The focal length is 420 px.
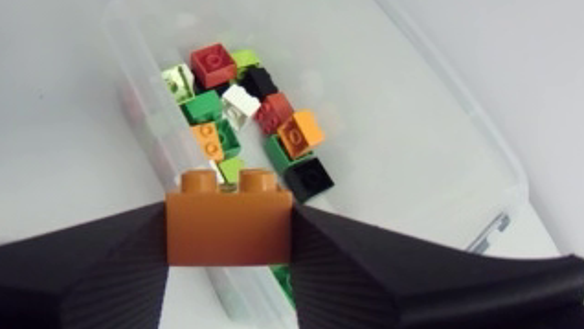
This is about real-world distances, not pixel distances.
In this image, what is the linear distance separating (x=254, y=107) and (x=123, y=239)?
310mm

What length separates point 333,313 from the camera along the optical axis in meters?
0.070

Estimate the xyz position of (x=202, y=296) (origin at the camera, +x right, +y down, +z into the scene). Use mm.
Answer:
(-68, 108, 319)

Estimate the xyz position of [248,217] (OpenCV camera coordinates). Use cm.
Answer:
(-1.0, 1.3, 10.1)

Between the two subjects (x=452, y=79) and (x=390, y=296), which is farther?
(x=452, y=79)

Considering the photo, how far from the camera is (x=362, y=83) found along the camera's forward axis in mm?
317

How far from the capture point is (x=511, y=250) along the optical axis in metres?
0.451

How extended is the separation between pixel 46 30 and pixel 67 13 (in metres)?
0.032

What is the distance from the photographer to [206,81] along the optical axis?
357 millimetres

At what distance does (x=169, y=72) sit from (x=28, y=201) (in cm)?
16.7

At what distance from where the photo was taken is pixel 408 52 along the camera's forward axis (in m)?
0.276

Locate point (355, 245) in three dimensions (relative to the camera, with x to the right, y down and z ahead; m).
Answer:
(0.010, 0.013, 0.067)

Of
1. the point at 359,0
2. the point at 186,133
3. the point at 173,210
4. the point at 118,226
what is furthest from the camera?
the point at 359,0

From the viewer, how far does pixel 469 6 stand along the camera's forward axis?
0.468m

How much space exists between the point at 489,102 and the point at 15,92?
552 mm

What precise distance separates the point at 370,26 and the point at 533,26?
0.265m

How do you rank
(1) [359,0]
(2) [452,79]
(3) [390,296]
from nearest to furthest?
1. (3) [390,296]
2. (2) [452,79]
3. (1) [359,0]

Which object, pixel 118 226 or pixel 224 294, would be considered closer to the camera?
pixel 118 226

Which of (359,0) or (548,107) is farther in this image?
(548,107)

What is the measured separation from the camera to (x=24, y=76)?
337 millimetres

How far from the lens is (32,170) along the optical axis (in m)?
0.307

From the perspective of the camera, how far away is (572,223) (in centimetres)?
46.8

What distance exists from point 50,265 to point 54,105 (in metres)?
0.348
